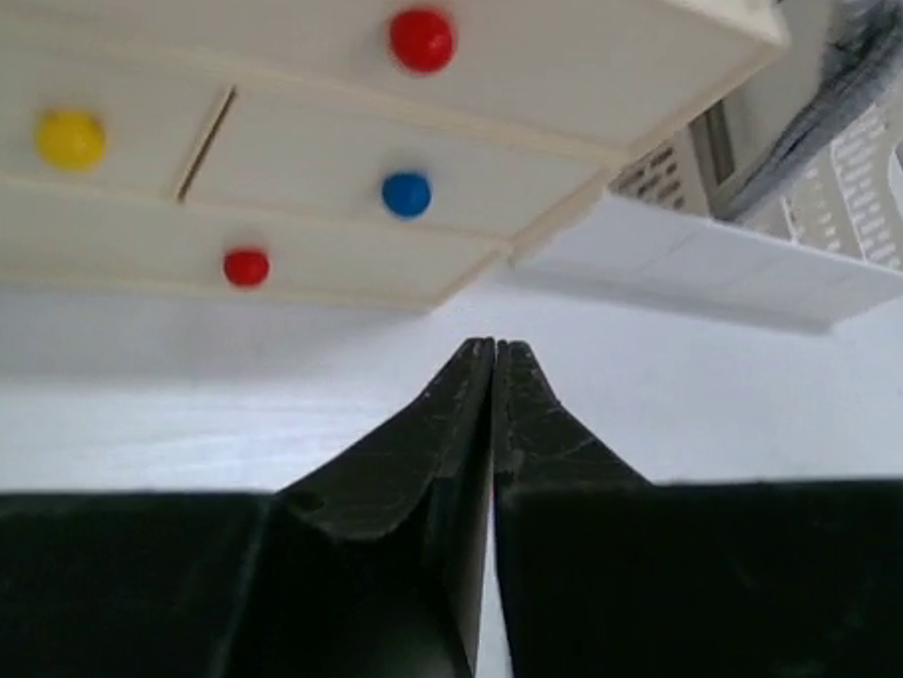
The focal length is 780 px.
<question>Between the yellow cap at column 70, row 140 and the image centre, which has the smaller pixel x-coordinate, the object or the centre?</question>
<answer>the object</answer>
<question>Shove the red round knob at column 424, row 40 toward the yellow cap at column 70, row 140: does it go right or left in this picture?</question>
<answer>left</answer>
